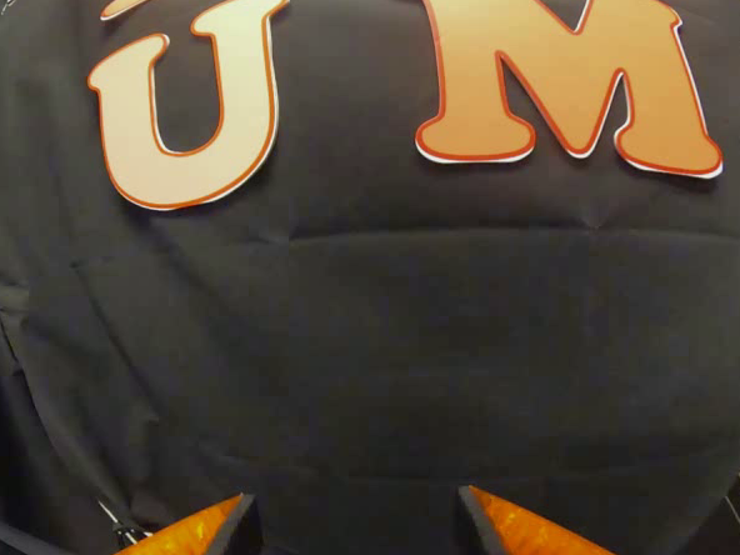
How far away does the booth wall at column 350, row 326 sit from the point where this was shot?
~487 millimetres

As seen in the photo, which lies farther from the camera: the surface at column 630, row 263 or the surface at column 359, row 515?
the surface at column 359, row 515

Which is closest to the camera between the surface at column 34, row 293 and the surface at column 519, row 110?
the surface at column 519, row 110

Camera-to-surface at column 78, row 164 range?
~494 millimetres

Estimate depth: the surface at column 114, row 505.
~582 millimetres

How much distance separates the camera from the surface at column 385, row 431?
~508 millimetres

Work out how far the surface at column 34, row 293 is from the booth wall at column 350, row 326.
~551 millimetres

